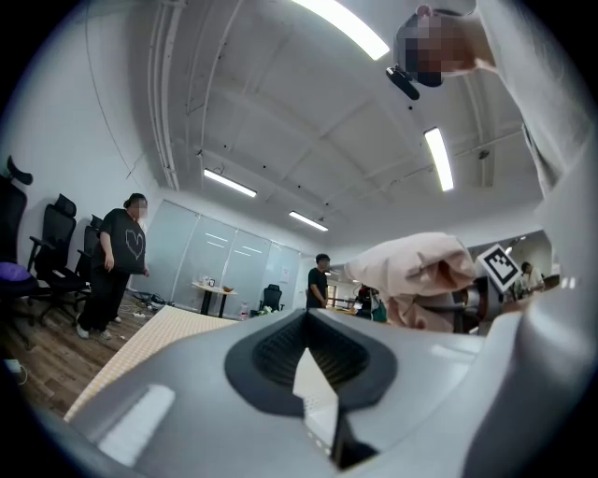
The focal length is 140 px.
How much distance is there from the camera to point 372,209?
160.55 inches

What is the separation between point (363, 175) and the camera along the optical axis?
2956 millimetres

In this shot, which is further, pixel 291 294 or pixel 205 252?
pixel 291 294

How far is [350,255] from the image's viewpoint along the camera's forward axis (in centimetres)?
432.0

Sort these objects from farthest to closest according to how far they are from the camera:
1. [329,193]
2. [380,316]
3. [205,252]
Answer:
[329,193] > [205,252] > [380,316]

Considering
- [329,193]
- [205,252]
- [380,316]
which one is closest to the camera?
[380,316]

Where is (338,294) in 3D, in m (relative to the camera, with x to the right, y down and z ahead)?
(1.353, 2.091, 4.898)

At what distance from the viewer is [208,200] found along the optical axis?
334.3 cm

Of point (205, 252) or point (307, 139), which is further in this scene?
point (205, 252)

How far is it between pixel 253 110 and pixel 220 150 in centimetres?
139.5

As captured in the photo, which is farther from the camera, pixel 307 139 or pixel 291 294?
pixel 291 294

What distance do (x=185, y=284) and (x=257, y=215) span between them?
2664 mm

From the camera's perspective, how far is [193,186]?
3144mm

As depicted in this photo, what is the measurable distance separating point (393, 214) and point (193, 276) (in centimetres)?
542.7

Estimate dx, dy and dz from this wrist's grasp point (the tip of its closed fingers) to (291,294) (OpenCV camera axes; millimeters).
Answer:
(-340, 1666, 3976)

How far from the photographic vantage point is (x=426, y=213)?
2.809 metres

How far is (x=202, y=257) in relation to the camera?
298.4cm

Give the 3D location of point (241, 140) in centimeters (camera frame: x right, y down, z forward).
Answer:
(-130.6, -211.4, 254.8)

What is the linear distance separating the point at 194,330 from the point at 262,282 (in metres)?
3.241

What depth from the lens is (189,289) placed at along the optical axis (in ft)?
8.686

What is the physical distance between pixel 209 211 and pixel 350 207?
4061 millimetres

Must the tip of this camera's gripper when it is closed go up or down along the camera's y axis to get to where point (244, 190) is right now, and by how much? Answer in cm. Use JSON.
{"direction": "up", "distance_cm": 106.1}

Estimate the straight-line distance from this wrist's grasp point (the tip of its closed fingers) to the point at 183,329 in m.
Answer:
0.844

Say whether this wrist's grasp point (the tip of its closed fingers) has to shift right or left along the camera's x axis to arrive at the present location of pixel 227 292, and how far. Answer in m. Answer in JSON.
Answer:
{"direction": "left", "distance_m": 1.461}

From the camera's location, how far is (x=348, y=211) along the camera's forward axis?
4390mm

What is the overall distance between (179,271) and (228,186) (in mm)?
2641

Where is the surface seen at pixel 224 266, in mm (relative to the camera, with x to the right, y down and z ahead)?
(-1938, 717, 3239)
